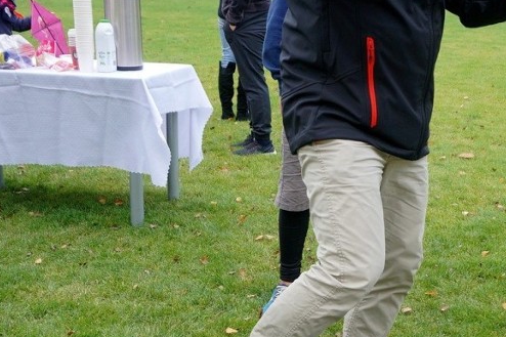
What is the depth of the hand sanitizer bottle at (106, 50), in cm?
556.2
